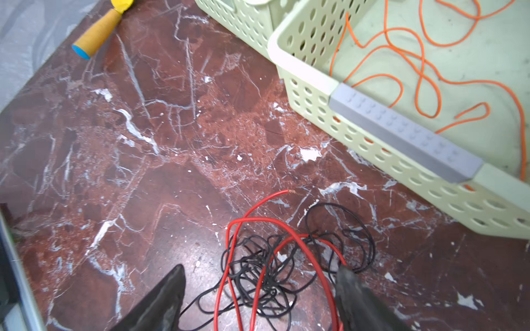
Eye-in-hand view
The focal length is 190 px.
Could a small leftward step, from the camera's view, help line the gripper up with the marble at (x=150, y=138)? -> Yes.
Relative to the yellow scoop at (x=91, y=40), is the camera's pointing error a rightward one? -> Yes.
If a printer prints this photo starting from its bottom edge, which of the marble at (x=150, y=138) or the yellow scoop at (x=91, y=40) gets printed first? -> The marble.
